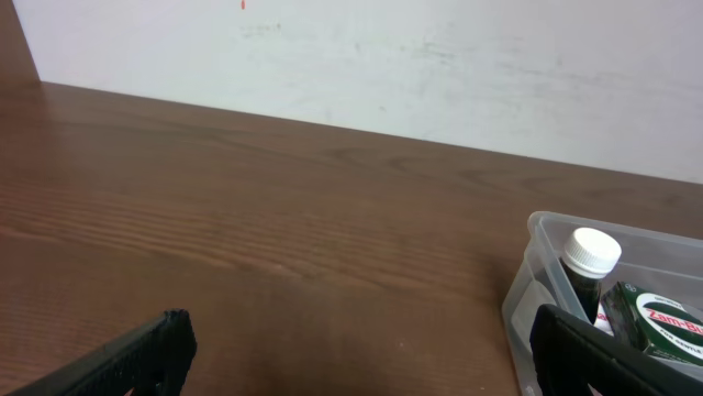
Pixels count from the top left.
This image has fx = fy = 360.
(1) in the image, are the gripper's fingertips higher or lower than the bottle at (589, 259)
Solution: lower
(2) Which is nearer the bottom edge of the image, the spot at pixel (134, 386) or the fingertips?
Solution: the spot at pixel (134, 386)
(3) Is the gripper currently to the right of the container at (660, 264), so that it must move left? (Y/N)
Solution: N
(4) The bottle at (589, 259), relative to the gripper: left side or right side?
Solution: right
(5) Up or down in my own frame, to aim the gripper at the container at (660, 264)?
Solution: down
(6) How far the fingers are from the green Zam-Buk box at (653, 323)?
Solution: 26.3 cm
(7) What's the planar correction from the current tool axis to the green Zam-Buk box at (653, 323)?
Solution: right by 20.8 cm, then down by 11.4 cm
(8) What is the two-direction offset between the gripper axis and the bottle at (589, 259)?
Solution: right by 15.3 cm, then down by 6.4 cm
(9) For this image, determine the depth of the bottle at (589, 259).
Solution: 23.0 cm
